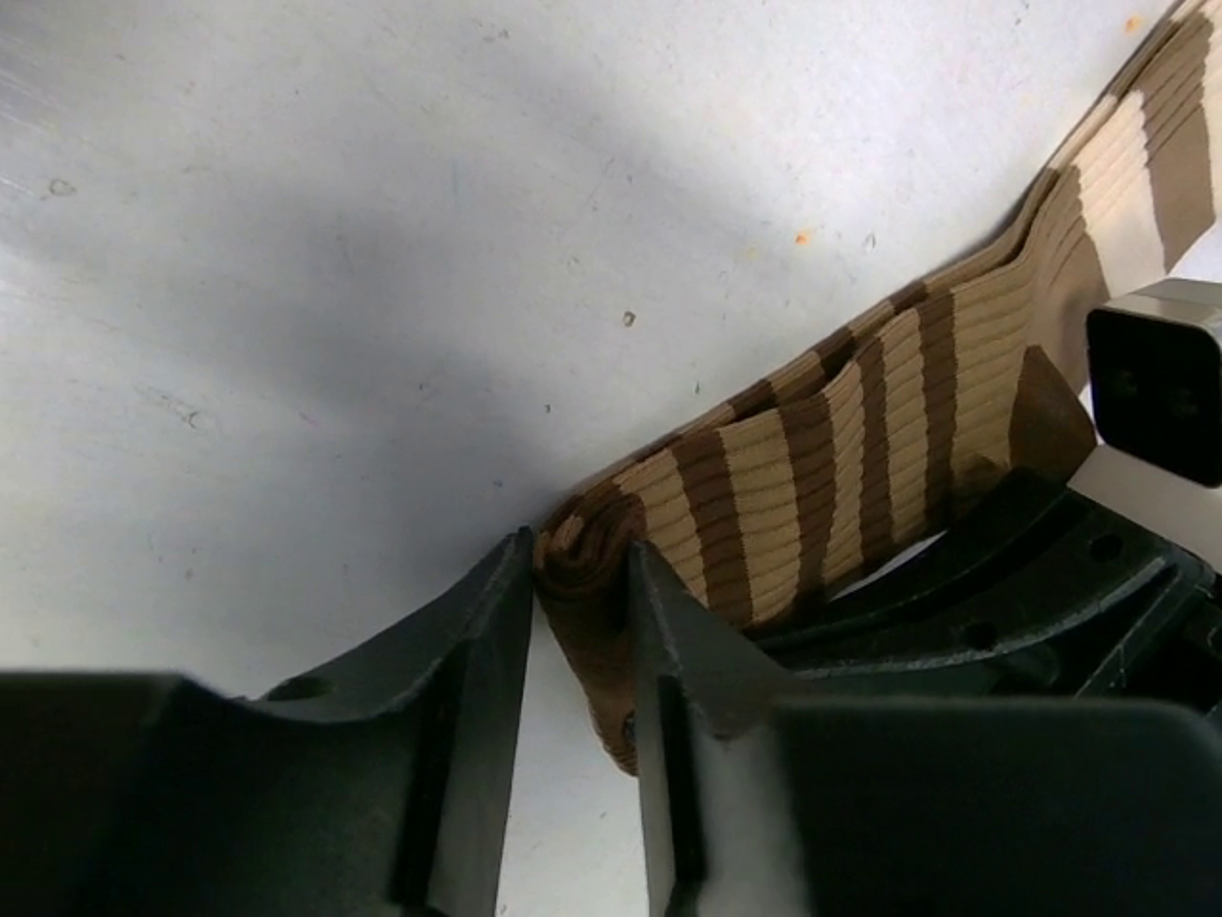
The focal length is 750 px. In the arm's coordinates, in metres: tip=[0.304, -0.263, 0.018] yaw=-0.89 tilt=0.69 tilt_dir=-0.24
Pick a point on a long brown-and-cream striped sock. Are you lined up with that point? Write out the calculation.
Long brown-and-cream striped sock: at (850, 453)
Going straight down, the gripper lands at: (576, 550)
Gap right in the picture ~ 0.076 m
Gap up in the picture ~ 0.003 m
Picture right, in the arm's axes = (cos(yaw), sin(yaw)) = (cos(-0.89), sin(-0.89)) = (0.629, -0.777)
Picture up, in the arm's axes = (-sin(yaw), cos(yaw)) = (0.777, 0.629)
Move = gap right * picture right + gap up * picture up = 0.076 * (0.629, -0.777) + 0.003 * (0.777, 0.629) = (0.050, -0.057) m
New position = tip + move = (0.304, -0.263) + (0.050, -0.057) = (0.354, -0.320) m
Distance to move = sqrt(0.050**2 + (-0.057)**2) = 0.076 m
Lined up (within 0.02 m)? 0.076 >= 0.02, so no
